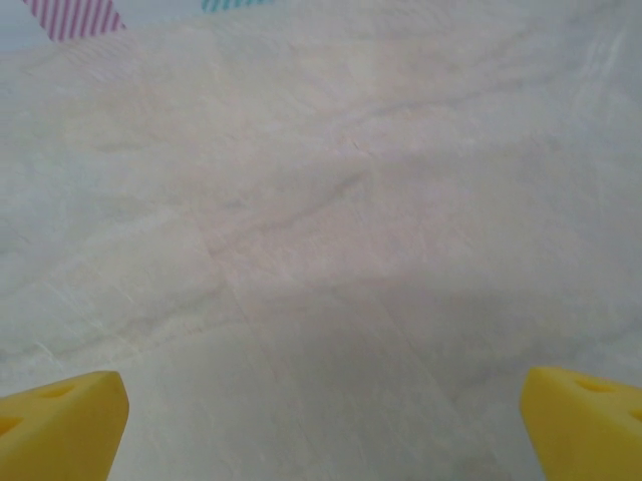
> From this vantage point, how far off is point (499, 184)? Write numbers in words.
Twenty-one centimetres.
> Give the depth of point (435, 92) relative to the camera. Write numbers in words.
Twenty-six centimetres.
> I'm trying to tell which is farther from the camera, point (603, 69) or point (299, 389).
Point (603, 69).
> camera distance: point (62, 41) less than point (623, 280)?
No.
